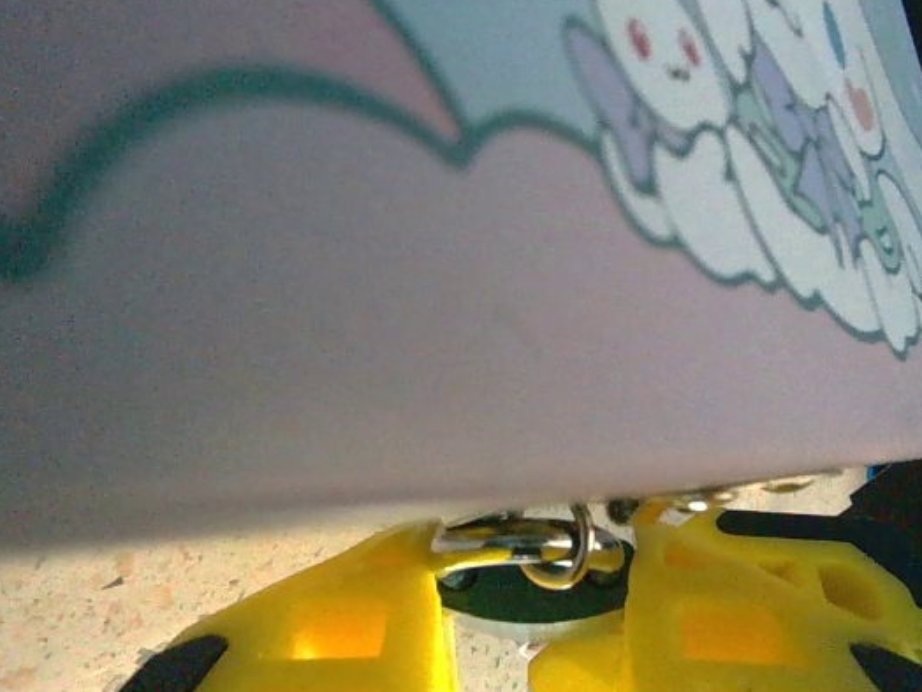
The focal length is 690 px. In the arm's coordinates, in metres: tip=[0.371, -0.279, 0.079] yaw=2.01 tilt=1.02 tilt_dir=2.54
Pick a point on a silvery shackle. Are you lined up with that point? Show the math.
Silvery shackle: at (562, 548)
Where the gripper would land, going straight down: (535, 564)
Error right in the picture ≈ -0.004 m
Error up in the picture ≈ 0.005 m
Picture right, in the arm's axes = (cos(yaw), sin(yaw)) = (cos(2.01), sin(2.01)) = (-0.425, 0.905)
Picture up, in the arm's axes = (-sin(yaw), cos(yaw)) = (-0.905, -0.425)
Move = error right * picture right + error up * picture up = -0.004 * (-0.425, 0.905) + 0.005 * (-0.905, -0.425) = (-0.003, -0.006) m
New position = tip + move = (0.371, -0.279) + (-0.003, -0.006) = (0.368, -0.285) m
Length of the move = sqrt((-0.003)^2 + (-0.006)^2) = 0.007 m
Lined up (within 0.02 m)? 0.007 < 0.02, so yes
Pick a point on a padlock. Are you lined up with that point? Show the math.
Padlock: at (491, 544)
Where the gripper would land, going straight down: (535, 564)
Error right in the picture ≈ -0.012 m
Error up in the picture ≈ 0.007 m
Picture right, in the arm's axes = (cos(yaw), sin(yaw)) = (cos(2.01), sin(2.01)) = (-0.425, 0.905)
Picture up, in the arm's axes = (-sin(yaw), cos(yaw)) = (-0.905, -0.425)
Move = error right * picture right + error up * picture up = -0.012 * (-0.425, 0.905) + 0.007 * (-0.905, -0.425) = (-0.001, -0.014) m
New position = tip + move = (0.371, -0.279) + (-0.001, -0.014) = (0.370, -0.293) m
Length of the move = sqrt((-0.001)^2 + (-0.014)^2) = 0.014 m
Lined up (within 0.02 m)? 0.014 < 0.02, so yes
